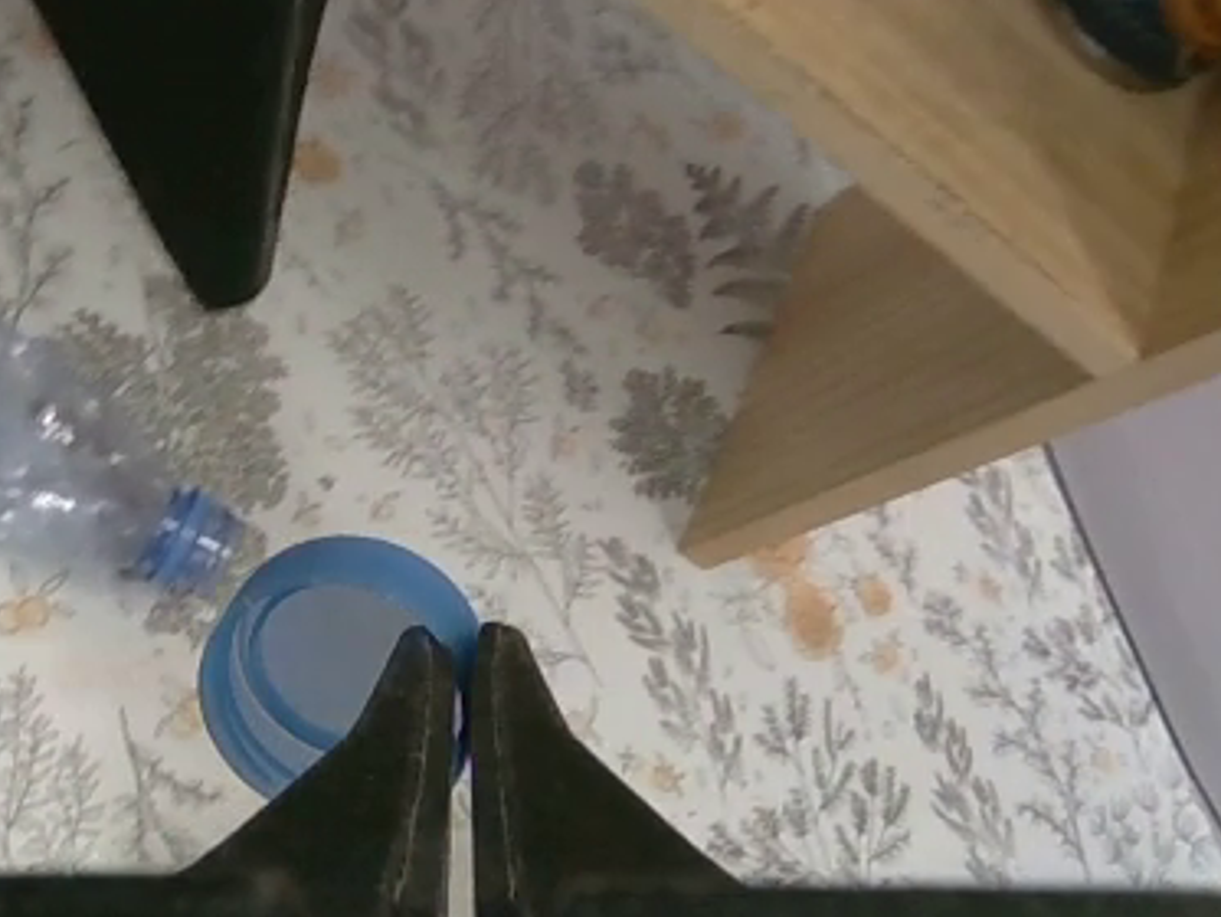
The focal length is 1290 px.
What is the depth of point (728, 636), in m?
0.52
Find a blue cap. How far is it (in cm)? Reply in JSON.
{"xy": [299, 650], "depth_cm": 14.1}
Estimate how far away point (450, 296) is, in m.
0.50
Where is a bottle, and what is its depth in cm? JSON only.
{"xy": [44, 476], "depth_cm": 41.4}
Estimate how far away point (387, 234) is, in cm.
49.6
